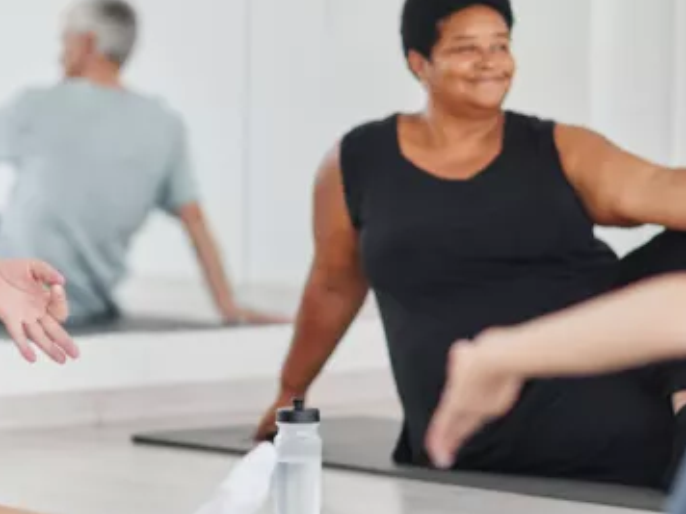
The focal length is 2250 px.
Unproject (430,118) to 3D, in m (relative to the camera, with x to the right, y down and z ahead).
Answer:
(0.18, -0.28, 4.54)

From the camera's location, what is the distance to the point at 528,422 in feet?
14.5

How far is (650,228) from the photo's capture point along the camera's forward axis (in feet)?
24.9

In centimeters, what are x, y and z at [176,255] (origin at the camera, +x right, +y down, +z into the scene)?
(-45, -1, 611)

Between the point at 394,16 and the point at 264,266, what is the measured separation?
34.0 inches

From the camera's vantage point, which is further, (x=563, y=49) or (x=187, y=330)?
(x=563, y=49)

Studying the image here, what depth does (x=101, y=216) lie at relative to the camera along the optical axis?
5886 millimetres

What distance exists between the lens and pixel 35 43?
18.7 feet

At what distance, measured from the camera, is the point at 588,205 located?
4423 mm

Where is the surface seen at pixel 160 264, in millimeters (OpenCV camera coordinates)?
(-491, 21, 6060)

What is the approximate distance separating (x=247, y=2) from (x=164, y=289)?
0.85 metres

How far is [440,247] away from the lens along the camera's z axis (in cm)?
440

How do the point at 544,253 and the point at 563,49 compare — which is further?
the point at 563,49

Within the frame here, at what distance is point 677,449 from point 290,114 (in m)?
2.48

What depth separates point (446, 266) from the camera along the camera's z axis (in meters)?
4.42

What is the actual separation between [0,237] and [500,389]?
3985 mm

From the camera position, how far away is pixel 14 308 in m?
2.70

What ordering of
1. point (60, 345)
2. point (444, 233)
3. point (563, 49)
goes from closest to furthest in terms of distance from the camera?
point (60, 345) → point (444, 233) → point (563, 49)

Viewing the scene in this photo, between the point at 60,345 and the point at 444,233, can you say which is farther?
the point at 444,233

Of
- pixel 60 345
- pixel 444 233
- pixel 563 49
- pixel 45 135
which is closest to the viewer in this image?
pixel 60 345

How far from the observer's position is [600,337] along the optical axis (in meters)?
1.75

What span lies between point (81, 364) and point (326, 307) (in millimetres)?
1335

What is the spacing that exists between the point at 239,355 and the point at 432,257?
191 cm
